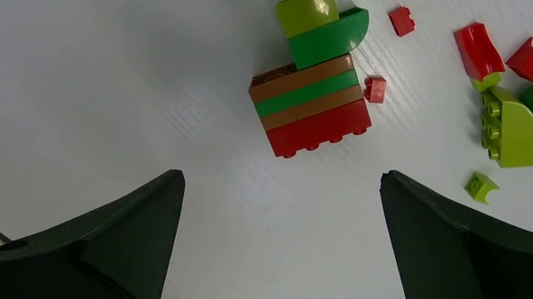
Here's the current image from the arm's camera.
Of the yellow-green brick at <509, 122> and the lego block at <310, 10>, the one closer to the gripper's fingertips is the lego block.
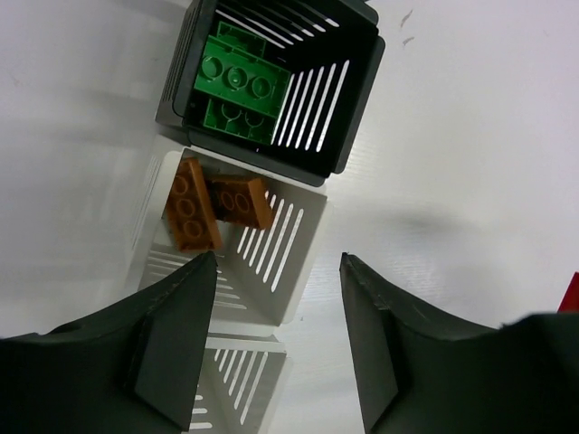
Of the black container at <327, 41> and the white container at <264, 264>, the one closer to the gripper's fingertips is the white container.
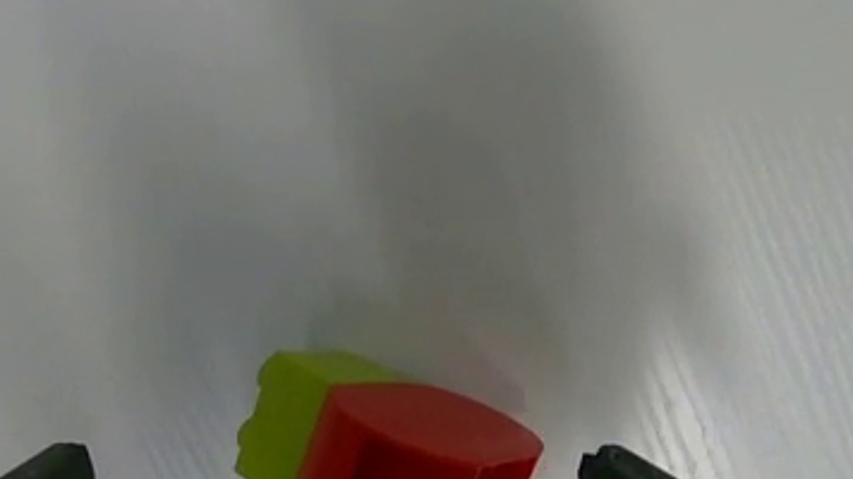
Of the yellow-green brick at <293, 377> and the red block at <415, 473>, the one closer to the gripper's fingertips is the red block.
